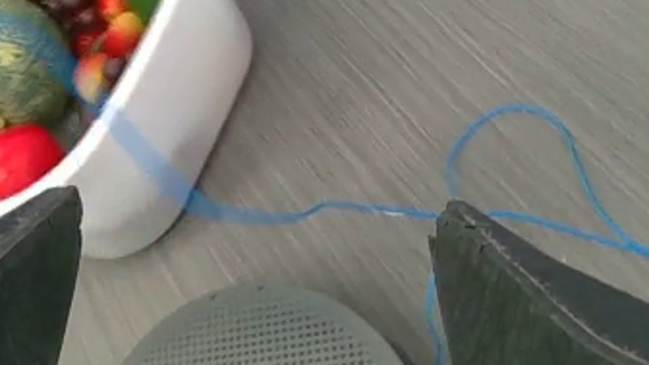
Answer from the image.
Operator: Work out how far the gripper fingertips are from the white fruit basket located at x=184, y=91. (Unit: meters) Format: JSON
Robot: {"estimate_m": 0.36}
